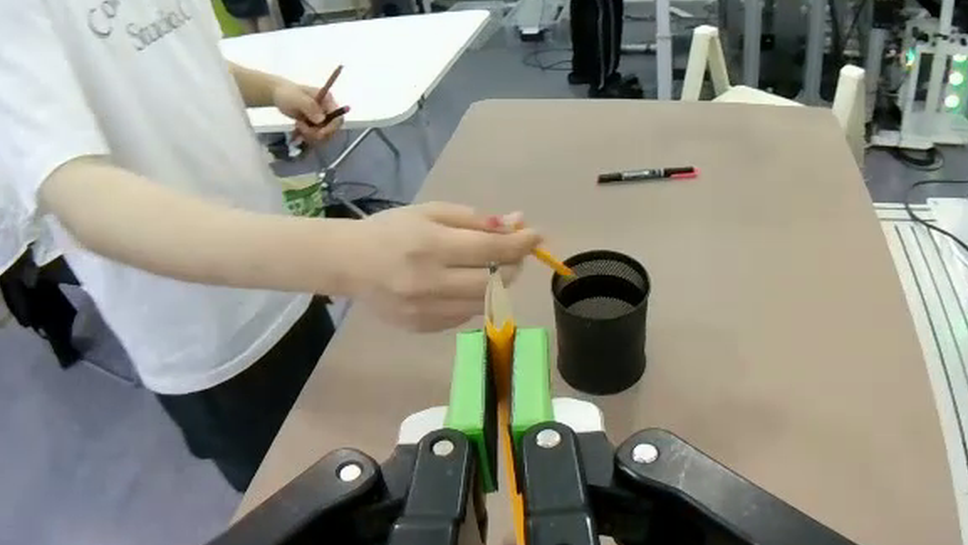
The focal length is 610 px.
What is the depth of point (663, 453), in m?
0.098
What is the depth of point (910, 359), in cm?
48.3
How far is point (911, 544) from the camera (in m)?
0.343
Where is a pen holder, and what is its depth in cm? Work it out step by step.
Pixel: (588, 363)
Endpoints: (601, 250), (601, 394)
Size in pixels = 394 − 250 = 144 px
Physical size ≈ 12.8 cm
Depth = focal length × physical size / size in pixels = 610 × 12.8 / 144 = 54.2 cm
